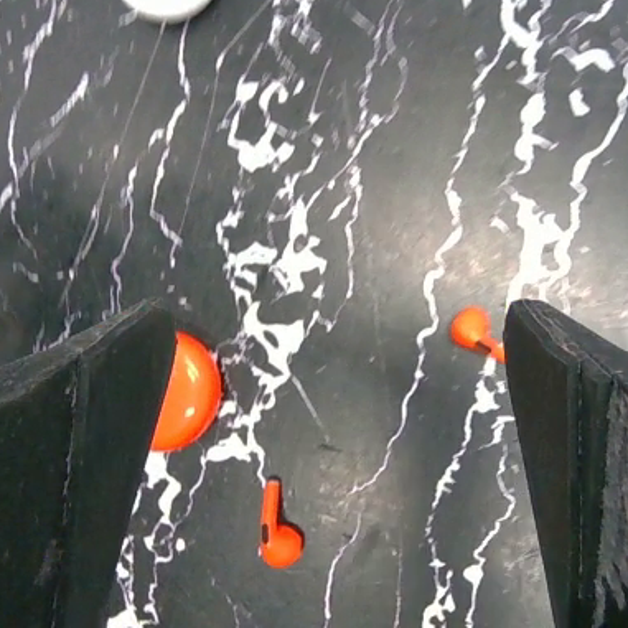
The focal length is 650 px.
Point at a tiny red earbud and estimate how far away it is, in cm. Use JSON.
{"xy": [282, 541], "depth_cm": 25.8}
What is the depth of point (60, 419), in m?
0.092
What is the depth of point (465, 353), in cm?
27.1
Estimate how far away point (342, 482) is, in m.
0.269
